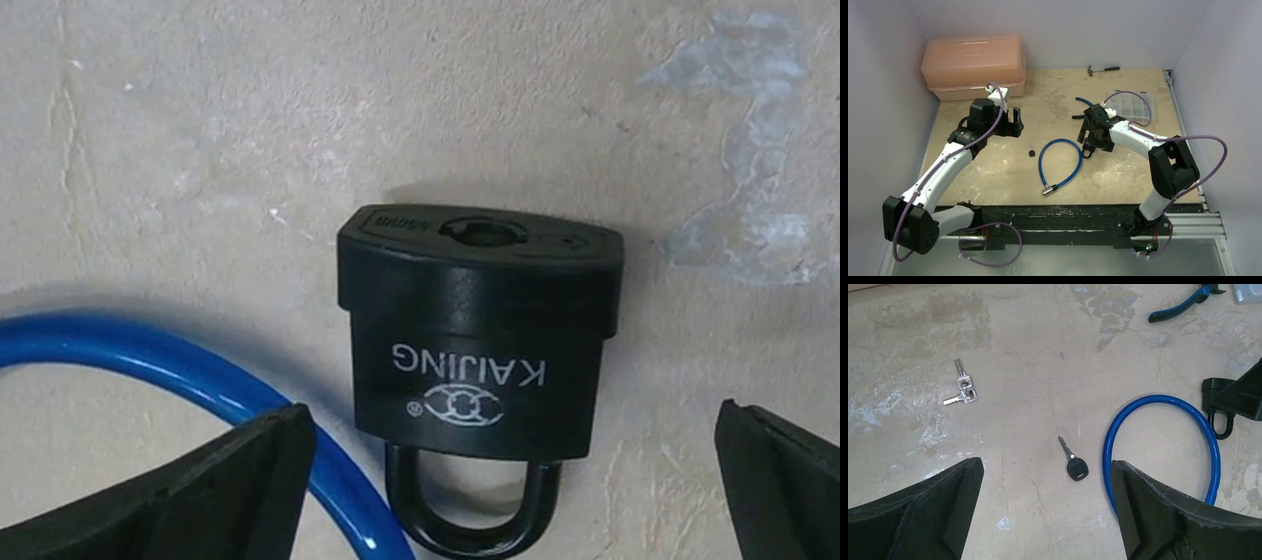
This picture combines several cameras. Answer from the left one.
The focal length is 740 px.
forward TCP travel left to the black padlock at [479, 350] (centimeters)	1.5
